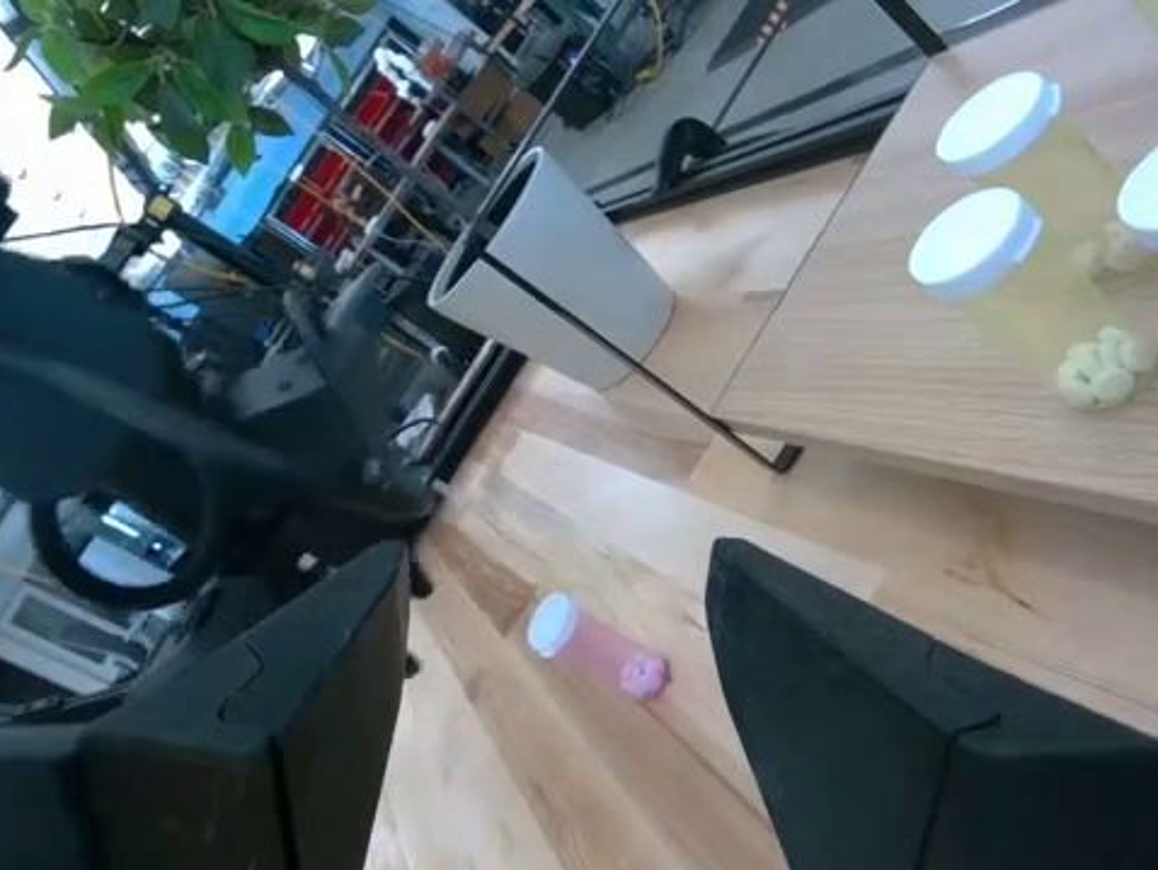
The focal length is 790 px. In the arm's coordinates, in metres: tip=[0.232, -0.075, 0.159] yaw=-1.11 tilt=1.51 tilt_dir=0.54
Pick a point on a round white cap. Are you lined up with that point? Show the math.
Round white cap: pixel (975, 243)
Spot straight below the gripper: right of the image
Gap right in the image ≈ 0.082 m, ignoring height (the point only appears left of the landing spot because of the viewpoint)
Gap up in the image ≈ 0.092 m
Image right, in the arm's axes = (cos(yaw), sin(yaw)) = (cos(-1.11), sin(-1.11)) = (0.445, -0.896)
Image up, in the arm's axes = (-sin(yaw), cos(yaw)) = (0.896, 0.445)
Move = gap right × image right + gap up × image up = 0.082 × (0.445, -0.896) + 0.092 × (0.896, 0.445) = (0.119, -0.033) m
Target = tip + move = (0.232, -0.075) + (0.119, -0.033) = (0.351, -0.108) m
Distance to move = √(0.119² + (-0.033)²) = 0.123 m
Lined up (within 0.02 m)? 0.123 ≥ 0.02, so no
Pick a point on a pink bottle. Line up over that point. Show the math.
Pink bottle: pixel (570, 638)
Spot straight below the gripper: right of the image
Gap right in the image ≈ -0.112 m
Gap up in the image ≈ 0.174 m
Image right, in the arm's axes = (cos(yaw), sin(yaw)) = (cos(-1.11), sin(-1.11)) = (0.445, -0.896)
Image up, in the arm's axes = (-sin(yaw), cos(yaw)) = (0.896, 0.445)
Move = gap right × image right + gap up × image up = -0.112 × (0.445, -0.896) + 0.174 × (0.896, 0.445) = (0.106, 0.178) m
Target = tip + move = (0.232, -0.075) + (0.106, 0.178) = (0.338, 0.103) m
Distance to move = √(0.106² + 0.178²) = 0.207 m
Lined up to begin with (within 0.02 m)? 0.207 ≥ 0.02, so no
